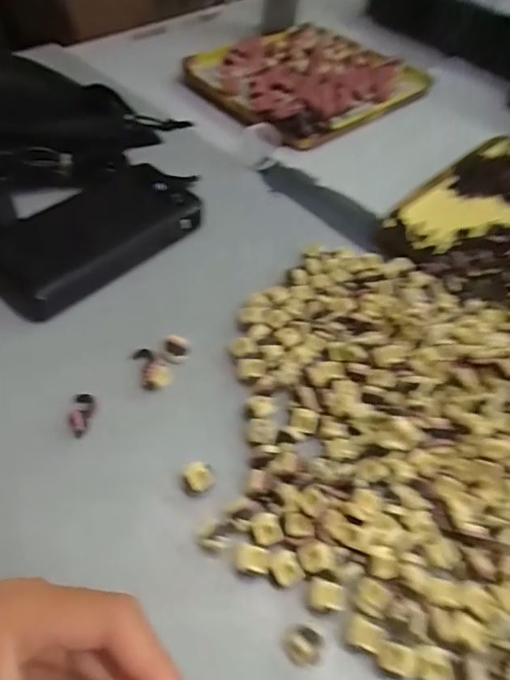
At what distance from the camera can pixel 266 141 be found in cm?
44.5

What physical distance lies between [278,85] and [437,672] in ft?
1.733

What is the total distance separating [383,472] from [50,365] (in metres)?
0.210

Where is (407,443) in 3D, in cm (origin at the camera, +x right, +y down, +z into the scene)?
(8.9, 6.1, 26.9)

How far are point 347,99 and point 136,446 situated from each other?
0.441 meters

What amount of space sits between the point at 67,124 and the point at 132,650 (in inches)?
16.17

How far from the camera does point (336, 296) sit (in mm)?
333

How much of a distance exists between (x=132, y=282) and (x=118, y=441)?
0.126 m

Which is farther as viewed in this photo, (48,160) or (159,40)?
(159,40)

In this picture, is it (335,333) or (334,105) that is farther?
(334,105)

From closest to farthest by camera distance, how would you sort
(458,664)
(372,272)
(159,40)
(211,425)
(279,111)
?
(458,664) < (211,425) < (372,272) < (279,111) < (159,40)

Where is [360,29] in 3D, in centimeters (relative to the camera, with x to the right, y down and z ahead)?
(15.6, -46.1, 71.8)

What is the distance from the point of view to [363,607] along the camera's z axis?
0.214 meters

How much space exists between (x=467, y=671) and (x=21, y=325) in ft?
1.020

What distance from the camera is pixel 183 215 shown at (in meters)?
0.357

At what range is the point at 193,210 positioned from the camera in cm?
36.2

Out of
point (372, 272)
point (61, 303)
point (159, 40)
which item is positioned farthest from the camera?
point (159, 40)

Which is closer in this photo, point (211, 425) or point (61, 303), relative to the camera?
point (211, 425)

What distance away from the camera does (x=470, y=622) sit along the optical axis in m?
0.216

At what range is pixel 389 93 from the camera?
545mm

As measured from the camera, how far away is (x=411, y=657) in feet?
0.663

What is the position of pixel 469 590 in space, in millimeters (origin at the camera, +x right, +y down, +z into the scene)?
(105, 123, 224)

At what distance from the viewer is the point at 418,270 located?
0.361m
